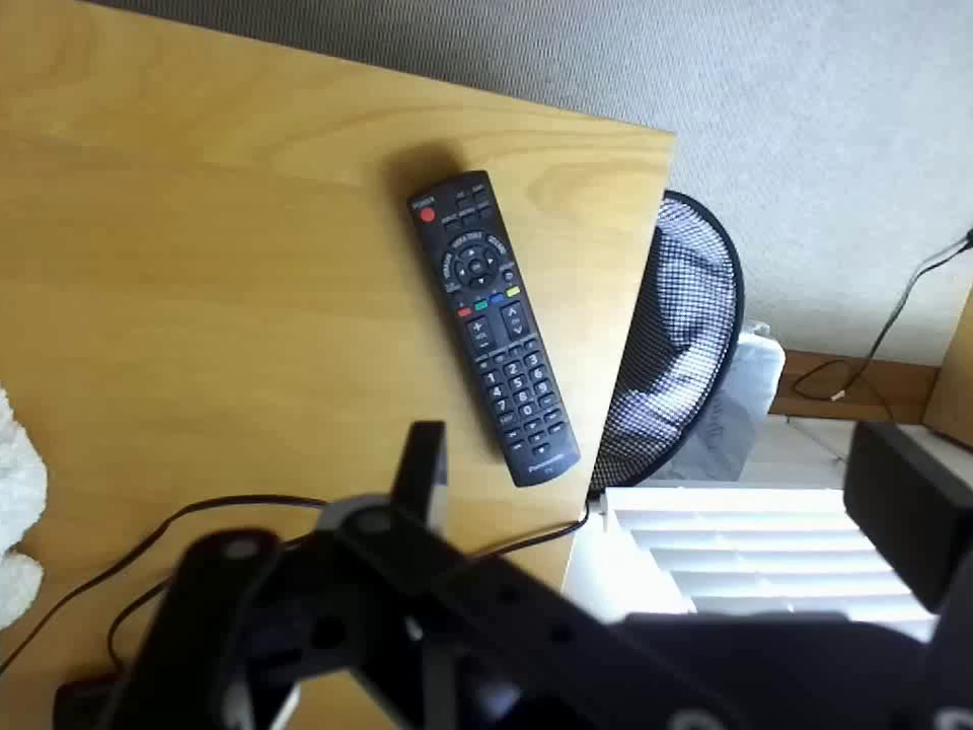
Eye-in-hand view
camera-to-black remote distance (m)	0.420
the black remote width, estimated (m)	0.046
